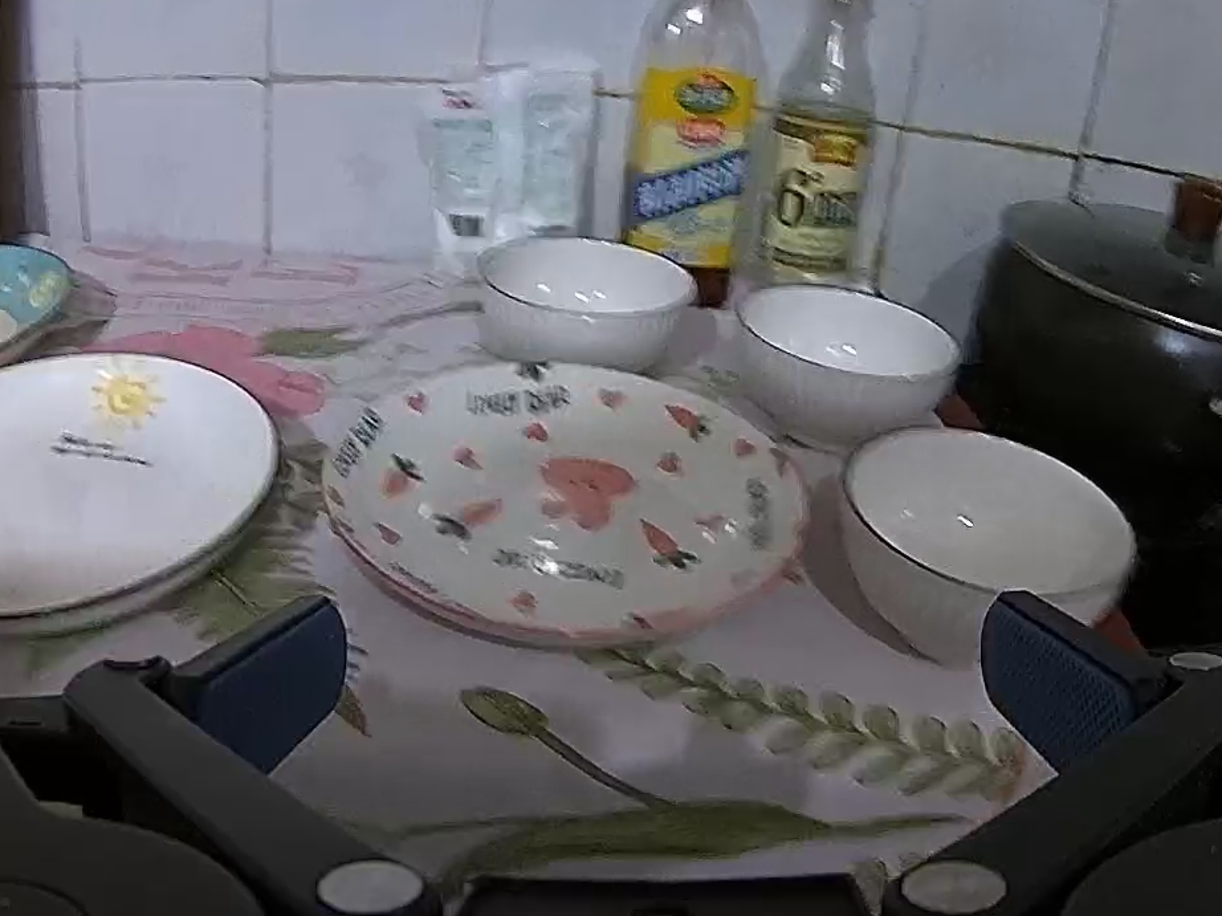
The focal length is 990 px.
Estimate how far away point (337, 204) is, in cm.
67.5
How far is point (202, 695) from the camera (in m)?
0.091
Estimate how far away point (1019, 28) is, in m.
0.668
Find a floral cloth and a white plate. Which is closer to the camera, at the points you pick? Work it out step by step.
Floral cloth: at (782, 739), depth: about 33.1 cm
White plate: at (554, 505), depth: about 43.1 cm
Depths: 33.1 < 43.1
Answer: floral cloth
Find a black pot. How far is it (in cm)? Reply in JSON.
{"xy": [1128, 332], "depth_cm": 49.2}
